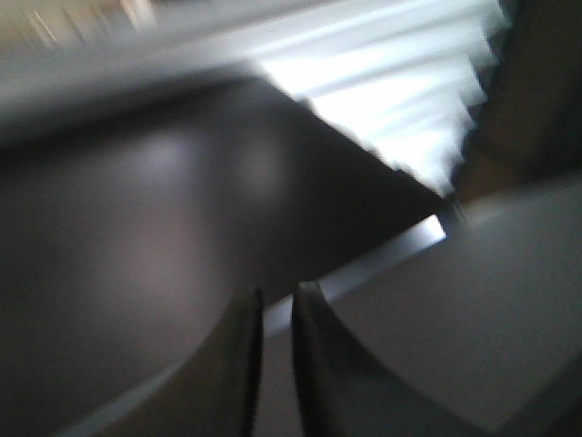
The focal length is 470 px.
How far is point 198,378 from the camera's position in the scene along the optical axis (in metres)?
0.07

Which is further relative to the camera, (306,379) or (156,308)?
(156,308)

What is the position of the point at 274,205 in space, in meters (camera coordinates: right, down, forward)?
(-0.024, -0.018, 0.663)

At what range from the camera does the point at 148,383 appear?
0.49m

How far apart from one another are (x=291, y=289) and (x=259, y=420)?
0.646ft

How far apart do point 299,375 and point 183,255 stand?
18.80 inches

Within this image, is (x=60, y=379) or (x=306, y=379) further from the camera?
(x=60, y=379)

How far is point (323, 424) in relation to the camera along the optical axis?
7.5 centimetres

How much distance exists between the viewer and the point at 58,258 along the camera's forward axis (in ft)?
1.84

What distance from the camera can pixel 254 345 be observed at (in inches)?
3.78

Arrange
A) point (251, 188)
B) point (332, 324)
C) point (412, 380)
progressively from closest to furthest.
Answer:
point (332, 324) → point (412, 380) → point (251, 188)

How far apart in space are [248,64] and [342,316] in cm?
65.5

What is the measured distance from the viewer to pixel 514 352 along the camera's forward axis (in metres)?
0.53

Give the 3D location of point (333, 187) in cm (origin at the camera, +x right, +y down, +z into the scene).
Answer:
(6.3, -4.6, 69.6)

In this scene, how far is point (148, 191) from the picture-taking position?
26.09 inches

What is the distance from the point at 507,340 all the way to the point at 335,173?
32.6cm

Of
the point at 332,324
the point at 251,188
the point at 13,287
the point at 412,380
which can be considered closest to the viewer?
the point at 332,324

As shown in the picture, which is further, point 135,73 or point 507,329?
point 135,73

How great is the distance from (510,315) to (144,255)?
451 millimetres

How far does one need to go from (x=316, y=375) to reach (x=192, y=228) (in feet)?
1.77

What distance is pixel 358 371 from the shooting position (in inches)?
3.06

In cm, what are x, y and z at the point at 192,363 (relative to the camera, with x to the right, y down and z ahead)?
(-1.7, 2.5, 8.1)

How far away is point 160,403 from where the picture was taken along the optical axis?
0.223 feet
